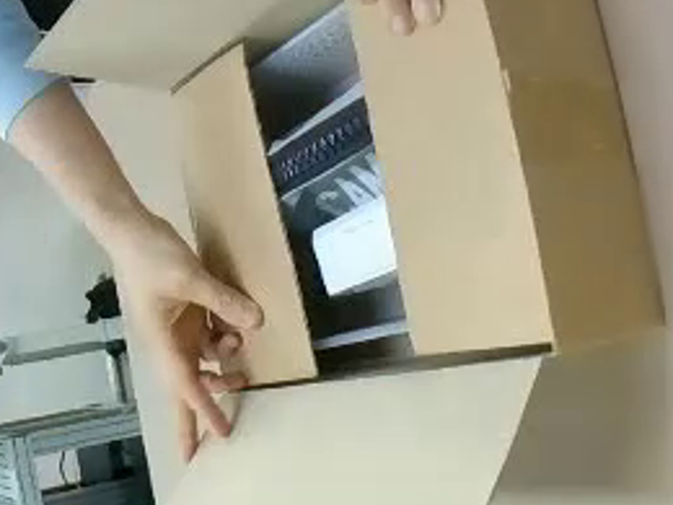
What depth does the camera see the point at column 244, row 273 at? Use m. 0.641
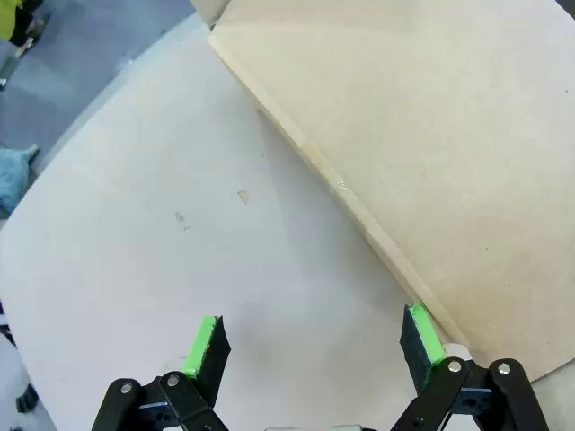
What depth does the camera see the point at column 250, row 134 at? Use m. 0.259
